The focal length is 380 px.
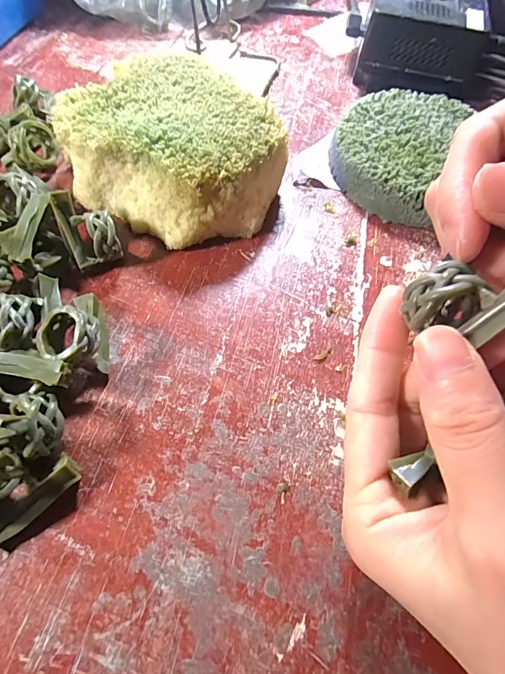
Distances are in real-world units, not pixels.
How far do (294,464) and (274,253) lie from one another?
0.365 feet

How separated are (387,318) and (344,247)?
9.8 centimetres

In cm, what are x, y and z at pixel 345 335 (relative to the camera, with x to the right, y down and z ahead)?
(4.6, -0.1, 18.7)

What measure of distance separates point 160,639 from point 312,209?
0.214 meters

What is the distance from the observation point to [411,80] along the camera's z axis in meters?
0.273

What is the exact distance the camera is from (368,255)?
21.2 centimetres

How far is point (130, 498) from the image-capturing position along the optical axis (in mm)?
147

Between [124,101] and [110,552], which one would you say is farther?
[124,101]

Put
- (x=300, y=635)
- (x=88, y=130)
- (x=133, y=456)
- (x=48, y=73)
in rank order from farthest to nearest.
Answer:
(x=48, y=73) → (x=88, y=130) → (x=133, y=456) → (x=300, y=635)

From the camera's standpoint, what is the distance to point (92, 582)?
133mm

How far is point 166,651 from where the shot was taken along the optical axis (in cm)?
12.5

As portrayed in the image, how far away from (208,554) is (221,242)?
5.87 inches

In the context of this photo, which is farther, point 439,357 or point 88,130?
point 88,130

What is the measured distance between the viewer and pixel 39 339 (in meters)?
0.156

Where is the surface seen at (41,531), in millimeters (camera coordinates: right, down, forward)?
(-78, 72, 139)

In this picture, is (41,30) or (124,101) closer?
(124,101)

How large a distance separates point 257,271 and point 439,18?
212mm

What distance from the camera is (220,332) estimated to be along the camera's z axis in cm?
18.3

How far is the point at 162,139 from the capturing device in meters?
0.184

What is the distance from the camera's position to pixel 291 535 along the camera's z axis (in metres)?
0.144

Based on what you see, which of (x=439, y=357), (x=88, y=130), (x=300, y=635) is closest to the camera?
(x=439, y=357)

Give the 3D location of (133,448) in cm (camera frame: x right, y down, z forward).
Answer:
(-4.9, 4.6, 15.6)

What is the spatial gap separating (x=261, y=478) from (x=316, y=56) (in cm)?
32.5
